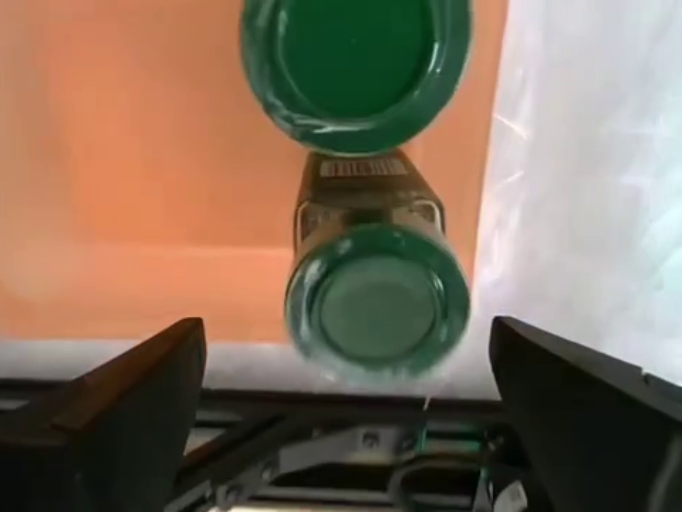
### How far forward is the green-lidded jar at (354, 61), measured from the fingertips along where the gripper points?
0.5 centimetres

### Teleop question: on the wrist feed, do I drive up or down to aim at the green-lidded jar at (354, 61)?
up

